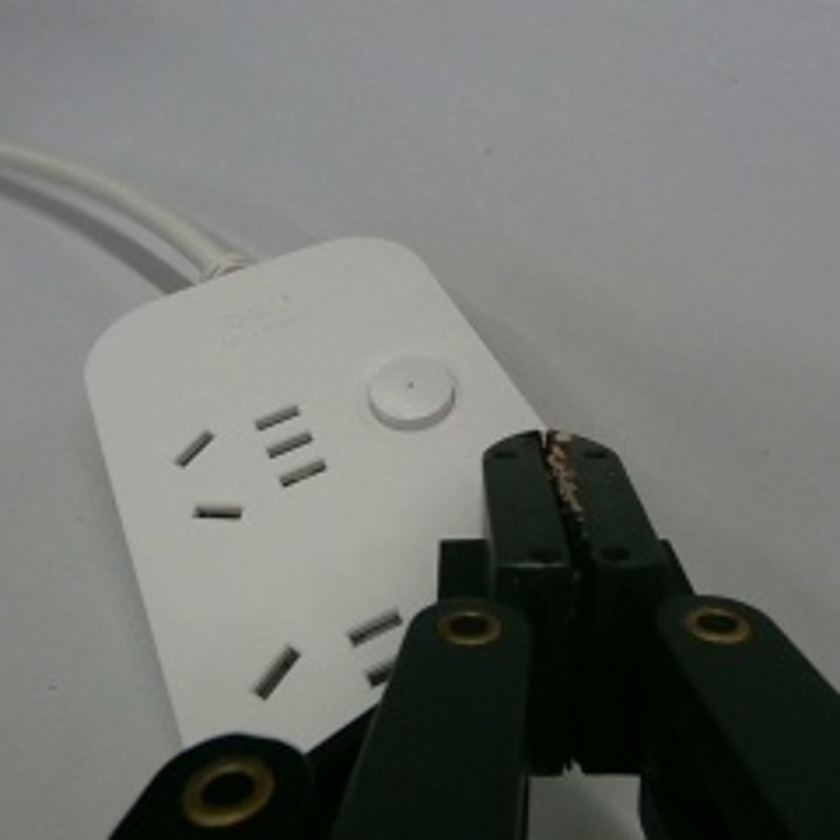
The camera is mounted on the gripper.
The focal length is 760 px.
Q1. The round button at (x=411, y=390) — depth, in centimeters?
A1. It's roughly 12.9 centimeters from the lens.

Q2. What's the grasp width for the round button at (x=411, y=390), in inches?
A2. Somewhere near 0.6 inches.

